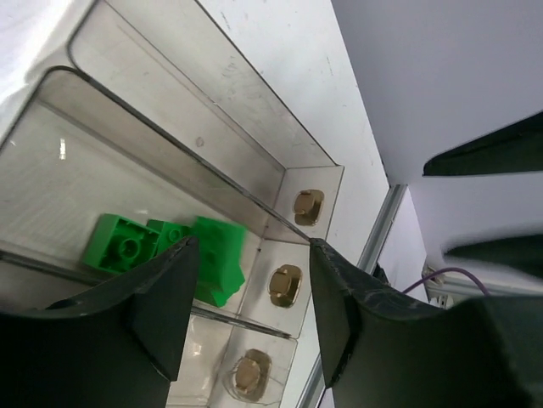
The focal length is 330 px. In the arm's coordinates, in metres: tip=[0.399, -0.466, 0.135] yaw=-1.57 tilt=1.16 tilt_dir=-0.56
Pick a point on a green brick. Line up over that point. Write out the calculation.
Green brick: pixel (121, 244)
Going straight down, the gripper lands at: (143, 234)
Error right in the image ≈ -0.015 m
Error up in the image ≈ -0.005 m
Image right, in the arm's axes = (cos(yaw), sin(yaw)) = (cos(-1.57), sin(-1.57)) = (0.001, -1.000)
Image up, in the arm's axes = (-sin(yaw), cos(yaw)) = (1.000, 0.001)
Move = error right × image right + error up × image up = -0.015 × (0.001, -1.000) + (-0.005) × (1.000, 0.001) = (-0.005, 0.015) m
New position = tip + move = (0.399, -0.466) + (-0.005, 0.015) = (0.394, -0.451) m
Distance to move = √((-0.005)² + 0.015²) = 0.016 m
Already lined up (within 0.02 m)? 0.016 < 0.02, so yes
